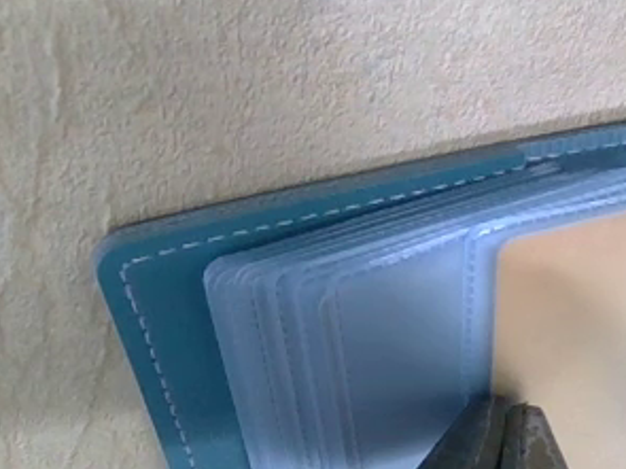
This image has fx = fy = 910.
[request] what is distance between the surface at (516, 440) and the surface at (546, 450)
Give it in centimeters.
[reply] 0.8 cm
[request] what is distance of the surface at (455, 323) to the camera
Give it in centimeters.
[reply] 13.7 cm
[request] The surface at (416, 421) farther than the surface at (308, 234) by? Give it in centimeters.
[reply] 2.1 cm
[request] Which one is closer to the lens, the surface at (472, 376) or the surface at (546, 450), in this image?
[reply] The surface at (546, 450)
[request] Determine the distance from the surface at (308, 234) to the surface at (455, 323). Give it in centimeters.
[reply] 2.7 cm
